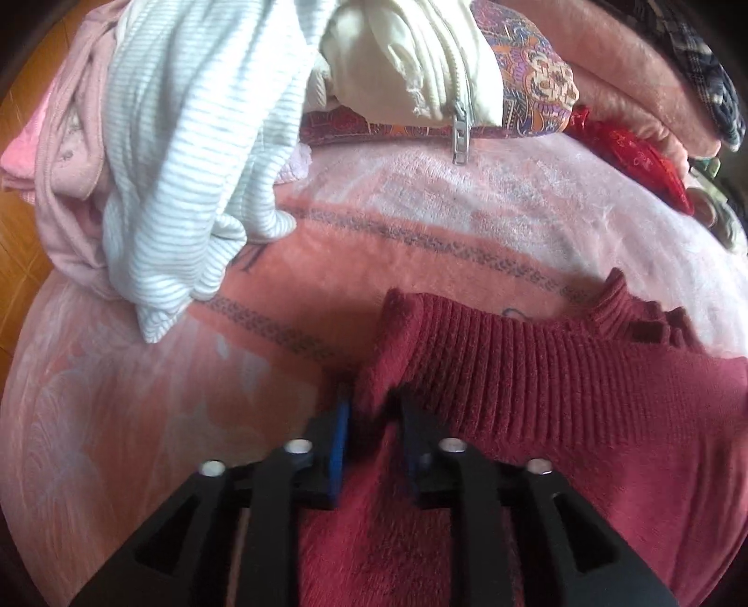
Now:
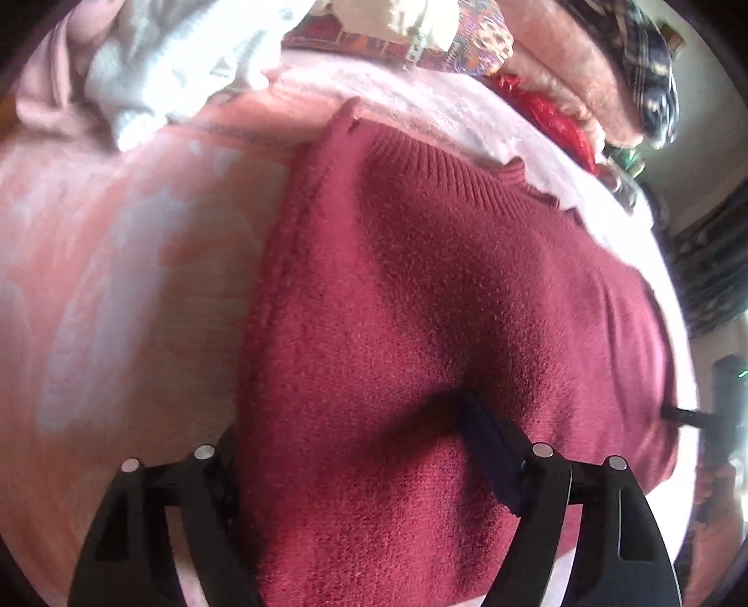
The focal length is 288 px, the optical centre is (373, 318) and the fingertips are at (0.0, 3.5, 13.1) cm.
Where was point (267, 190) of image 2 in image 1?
[295, 430]
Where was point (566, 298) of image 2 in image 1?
[642, 514]
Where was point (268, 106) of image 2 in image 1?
[295, 268]
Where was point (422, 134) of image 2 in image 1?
[495, 273]
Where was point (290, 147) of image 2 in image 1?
[320, 353]
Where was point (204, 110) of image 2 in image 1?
[228, 280]
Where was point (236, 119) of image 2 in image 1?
[262, 298]
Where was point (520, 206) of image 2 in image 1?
[614, 390]
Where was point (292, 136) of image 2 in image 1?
[323, 329]
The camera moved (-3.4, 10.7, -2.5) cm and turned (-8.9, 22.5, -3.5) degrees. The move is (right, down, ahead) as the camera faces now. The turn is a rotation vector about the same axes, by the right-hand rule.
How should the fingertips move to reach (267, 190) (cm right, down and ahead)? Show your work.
In image 1: (295, 430)
Lens distortion: too large to triangulate
Estimated depth ≈ 14.6 cm
Right of the camera ≈ -6.1 cm
Down from the camera ≈ -7.4 cm
Offset = (right, down, depth) - fingertips = (-6.1, -7.4, 14.6) - (0.0, 3.5, 13.1) = (-6.1, -10.9, 1.5) cm
Between the fingers? no
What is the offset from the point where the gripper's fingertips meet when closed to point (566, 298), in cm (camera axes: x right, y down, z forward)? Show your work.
In image 1: (642, 514)
Lens distortion: too large to triangulate
Estimated depth ≈ 15.1 cm
Right of the camera ≈ 12.1 cm
Down from the camera ≈ -1.2 cm
Offset = (right, down, depth) - fingertips = (12.1, -1.2, 15.1) - (0.0, 3.5, 13.1) = (12.1, -4.7, 2.0) cm
Between the fingers? no
